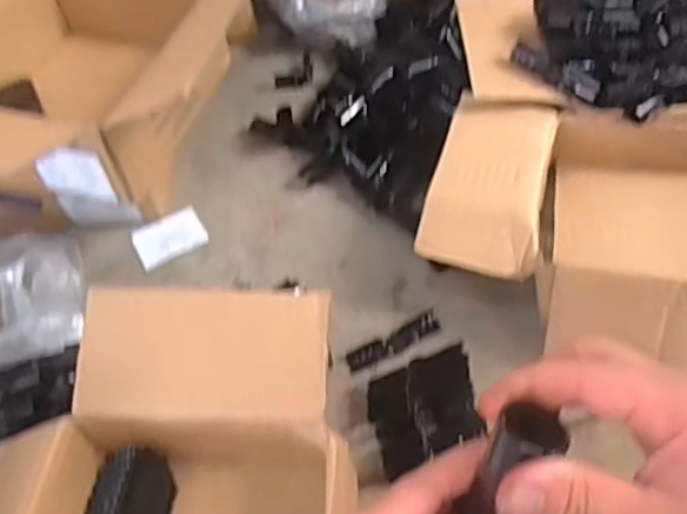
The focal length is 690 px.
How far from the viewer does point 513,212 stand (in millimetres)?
849

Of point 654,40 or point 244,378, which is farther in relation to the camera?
point 654,40

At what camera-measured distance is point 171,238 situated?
3.408ft

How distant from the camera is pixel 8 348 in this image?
882 mm

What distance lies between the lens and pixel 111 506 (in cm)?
80.7

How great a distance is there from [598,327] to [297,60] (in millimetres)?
764

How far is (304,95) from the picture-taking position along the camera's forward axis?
3.859 ft

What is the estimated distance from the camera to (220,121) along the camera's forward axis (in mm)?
1198

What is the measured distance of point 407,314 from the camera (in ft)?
3.015

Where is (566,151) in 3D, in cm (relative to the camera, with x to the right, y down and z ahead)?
(31.3, -14.9, 94.4)

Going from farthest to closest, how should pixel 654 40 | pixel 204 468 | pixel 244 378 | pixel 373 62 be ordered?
pixel 373 62, pixel 654 40, pixel 204 468, pixel 244 378

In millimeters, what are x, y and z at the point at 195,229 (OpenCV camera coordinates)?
(-215, -41, 1044)

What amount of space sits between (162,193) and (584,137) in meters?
0.611

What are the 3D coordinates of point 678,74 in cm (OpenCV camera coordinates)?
(45.7, -24.9, 89.8)

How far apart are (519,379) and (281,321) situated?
0.463 metres

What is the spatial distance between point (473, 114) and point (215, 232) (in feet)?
1.360

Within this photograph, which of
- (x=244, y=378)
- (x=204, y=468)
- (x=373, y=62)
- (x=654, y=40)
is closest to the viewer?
(x=244, y=378)

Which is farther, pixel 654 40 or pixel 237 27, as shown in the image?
pixel 237 27

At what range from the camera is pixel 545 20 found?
964 mm

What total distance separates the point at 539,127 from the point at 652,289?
10.26 inches

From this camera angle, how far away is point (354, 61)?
44.84 inches

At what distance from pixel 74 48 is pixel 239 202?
1.280 feet

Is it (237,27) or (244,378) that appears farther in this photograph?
(237,27)
